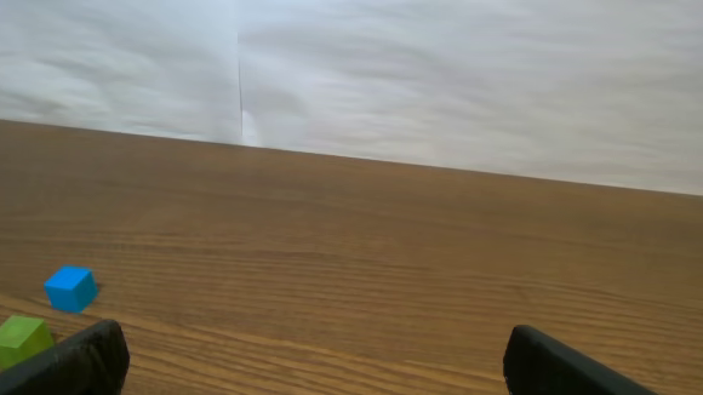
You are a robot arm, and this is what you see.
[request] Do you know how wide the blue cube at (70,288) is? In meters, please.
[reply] 0.041 m
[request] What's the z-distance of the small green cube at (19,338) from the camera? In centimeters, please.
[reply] 27.1 cm
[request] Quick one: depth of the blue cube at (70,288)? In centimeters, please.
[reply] 32.0 cm
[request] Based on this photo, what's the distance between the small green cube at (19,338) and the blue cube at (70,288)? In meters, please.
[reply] 0.056 m
